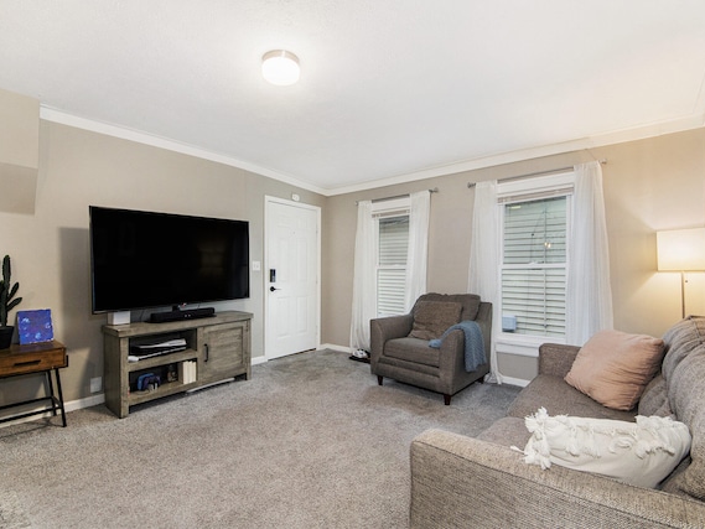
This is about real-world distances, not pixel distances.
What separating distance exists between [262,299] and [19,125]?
272 centimetres

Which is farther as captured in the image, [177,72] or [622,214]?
[622,214]

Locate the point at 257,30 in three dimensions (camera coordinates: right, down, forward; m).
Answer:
(-0.52, -1.27, 1.89)

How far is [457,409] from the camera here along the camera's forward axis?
307cm

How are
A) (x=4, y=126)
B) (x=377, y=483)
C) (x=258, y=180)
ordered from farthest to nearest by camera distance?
1. (x=258, y=180)
2. (x=4, y=126)
3. (x=377, y=483)

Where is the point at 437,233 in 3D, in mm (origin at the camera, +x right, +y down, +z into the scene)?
(1016, -372, 4302)

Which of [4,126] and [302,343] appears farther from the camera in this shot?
[302,343]

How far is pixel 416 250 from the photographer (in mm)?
4368

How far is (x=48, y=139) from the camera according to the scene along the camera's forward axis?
2.72 metres

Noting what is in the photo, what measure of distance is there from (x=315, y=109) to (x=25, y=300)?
271cm

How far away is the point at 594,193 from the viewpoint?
335 cm

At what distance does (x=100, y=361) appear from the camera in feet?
9.85

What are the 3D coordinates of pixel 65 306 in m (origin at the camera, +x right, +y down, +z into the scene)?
(-2.38, 0.35, 2.80)

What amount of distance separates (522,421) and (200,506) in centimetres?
166

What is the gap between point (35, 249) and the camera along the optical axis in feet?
8.71

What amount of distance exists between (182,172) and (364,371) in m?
2.97

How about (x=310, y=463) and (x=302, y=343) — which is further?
(x=302, y=343)

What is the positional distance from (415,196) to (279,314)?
2.31 meters

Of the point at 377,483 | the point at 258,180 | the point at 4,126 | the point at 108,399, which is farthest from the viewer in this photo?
the point at 258,180

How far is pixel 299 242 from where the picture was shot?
492 cm

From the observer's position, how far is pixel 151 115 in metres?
2.87

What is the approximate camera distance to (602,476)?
3.06 feet

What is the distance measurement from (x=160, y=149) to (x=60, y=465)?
270 cm
